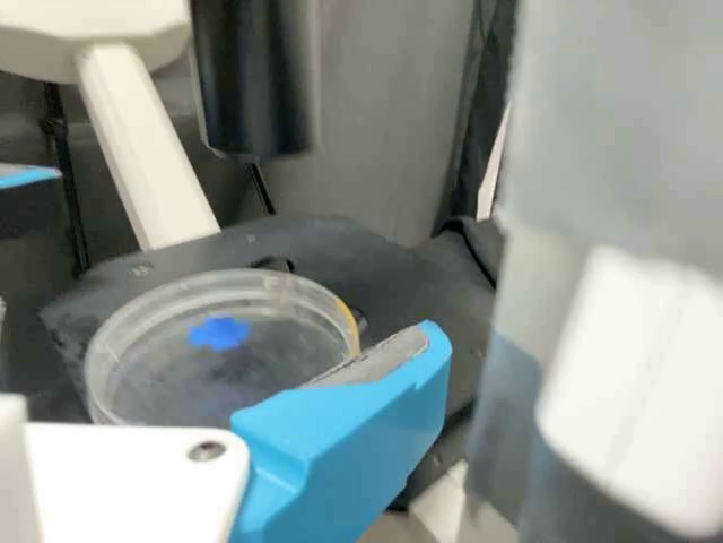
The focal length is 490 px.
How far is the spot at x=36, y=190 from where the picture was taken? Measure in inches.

Roughly 9.4 inches from the viewpoint.

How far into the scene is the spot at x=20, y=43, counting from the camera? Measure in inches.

12.2 inches.

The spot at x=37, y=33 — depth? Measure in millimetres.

I'd estimate 306 millimetres.

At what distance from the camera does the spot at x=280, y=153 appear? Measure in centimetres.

Maybe 20.1 centimetres.

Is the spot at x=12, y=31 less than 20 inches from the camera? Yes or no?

yes

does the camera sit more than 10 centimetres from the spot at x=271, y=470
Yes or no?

no

